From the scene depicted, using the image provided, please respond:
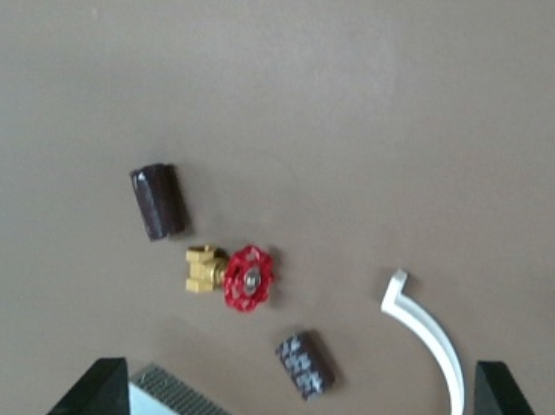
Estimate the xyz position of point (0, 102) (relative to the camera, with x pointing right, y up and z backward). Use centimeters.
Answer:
(-25.9, 10.0, -57.5)

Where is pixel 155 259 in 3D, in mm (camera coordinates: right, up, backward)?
(-105, -45, -531)

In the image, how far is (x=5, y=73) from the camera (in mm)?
568

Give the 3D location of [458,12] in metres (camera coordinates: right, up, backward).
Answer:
(0.128, 0.138, -0.398)

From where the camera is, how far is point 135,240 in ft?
1.760

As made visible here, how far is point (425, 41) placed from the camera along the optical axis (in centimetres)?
41.1

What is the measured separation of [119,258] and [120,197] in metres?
0.055

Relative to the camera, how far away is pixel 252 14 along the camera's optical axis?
0.461 meters

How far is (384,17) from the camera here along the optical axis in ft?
1.378

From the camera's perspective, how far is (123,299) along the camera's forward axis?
55.1 centimetres

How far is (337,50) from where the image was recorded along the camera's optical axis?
438 mm

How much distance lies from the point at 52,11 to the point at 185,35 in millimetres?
139

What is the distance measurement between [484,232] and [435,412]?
0.479ft

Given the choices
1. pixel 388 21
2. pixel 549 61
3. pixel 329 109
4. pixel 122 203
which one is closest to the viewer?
pixel 549 61

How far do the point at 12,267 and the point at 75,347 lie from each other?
0.100m

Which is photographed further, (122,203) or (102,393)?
(122,203)

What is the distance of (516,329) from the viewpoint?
0.416 meters

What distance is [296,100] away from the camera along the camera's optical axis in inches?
17.99

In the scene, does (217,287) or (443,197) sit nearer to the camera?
(443,197)

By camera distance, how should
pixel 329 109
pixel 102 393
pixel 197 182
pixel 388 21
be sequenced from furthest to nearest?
1. pixel 197 182
2. pixel 329 109
3. pixel 388 21
4. pixel 102 393

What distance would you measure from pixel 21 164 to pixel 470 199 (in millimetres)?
412

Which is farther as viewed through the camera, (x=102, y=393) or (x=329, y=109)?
(x=329, y=109)

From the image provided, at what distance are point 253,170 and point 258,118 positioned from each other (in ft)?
0.137
